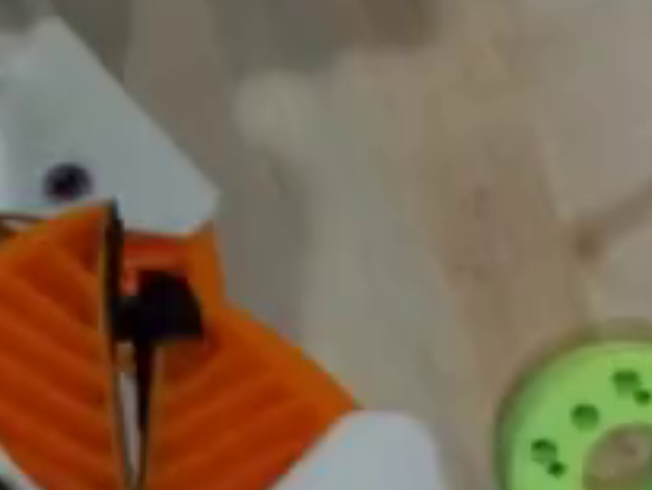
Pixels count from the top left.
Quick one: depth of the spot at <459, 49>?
42.2cm.

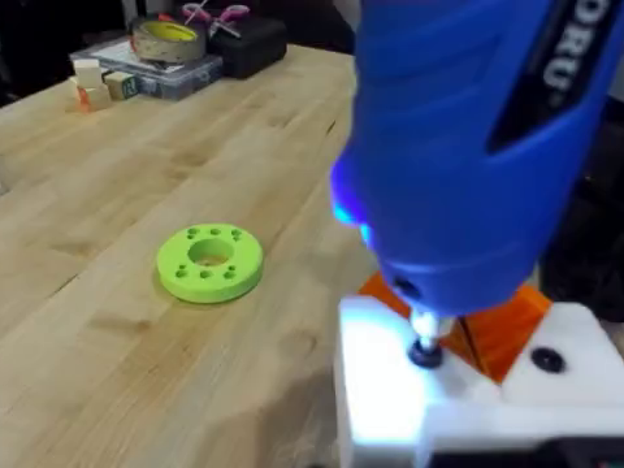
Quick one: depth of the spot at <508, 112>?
10.0cm.

